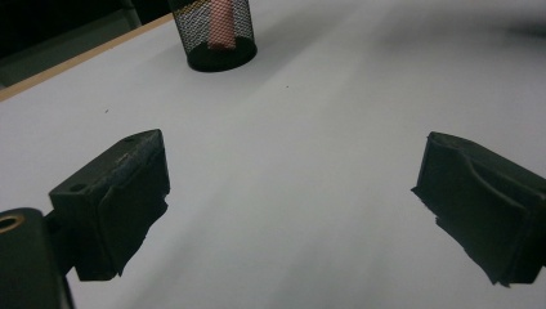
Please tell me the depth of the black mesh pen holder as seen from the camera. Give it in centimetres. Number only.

29.8

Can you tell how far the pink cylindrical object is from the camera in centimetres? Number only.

30.0

